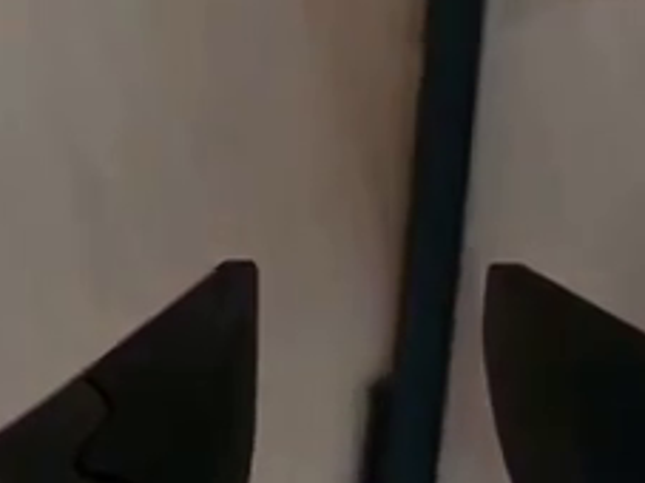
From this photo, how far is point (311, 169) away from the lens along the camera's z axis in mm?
163

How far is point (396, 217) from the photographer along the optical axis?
166mm

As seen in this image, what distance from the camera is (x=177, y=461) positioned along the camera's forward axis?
6.6 cm

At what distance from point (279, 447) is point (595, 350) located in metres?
0.100

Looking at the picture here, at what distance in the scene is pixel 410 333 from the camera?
6.49 inches

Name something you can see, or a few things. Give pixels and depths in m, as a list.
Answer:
- black pen (438, 174): 0.160 m

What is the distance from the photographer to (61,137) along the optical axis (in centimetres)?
15.8

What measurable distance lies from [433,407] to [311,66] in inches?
2.53

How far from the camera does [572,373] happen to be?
0.268ft

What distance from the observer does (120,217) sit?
0.531 feet

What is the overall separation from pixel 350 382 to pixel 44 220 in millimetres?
62

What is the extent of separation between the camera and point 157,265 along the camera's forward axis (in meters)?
0.164

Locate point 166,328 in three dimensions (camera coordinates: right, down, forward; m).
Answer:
(-0.015, 0.008, 0.087)

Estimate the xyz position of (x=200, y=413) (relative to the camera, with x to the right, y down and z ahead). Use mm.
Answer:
(-10, 13, 73)

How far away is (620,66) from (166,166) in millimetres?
83
